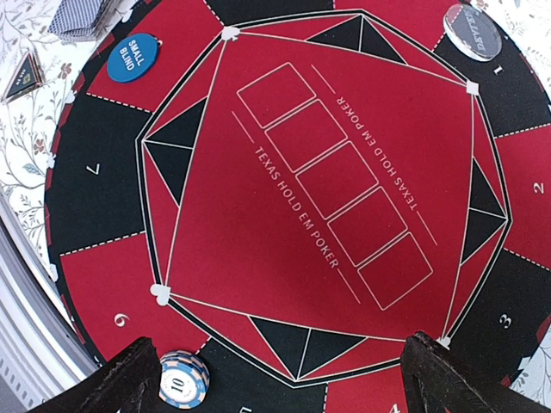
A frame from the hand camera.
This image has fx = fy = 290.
<question>After mirroring the image left-to-right, on which side of the gripper, left or right, would the blue button @ (133, 56) sit?</question>
<answer>Right.</answer>
<question>From the camera's view, which way would the blue button @ (133, 56) have to be slid to move it toward the gripper, left or right?</question>
<answer>Right.</answer>
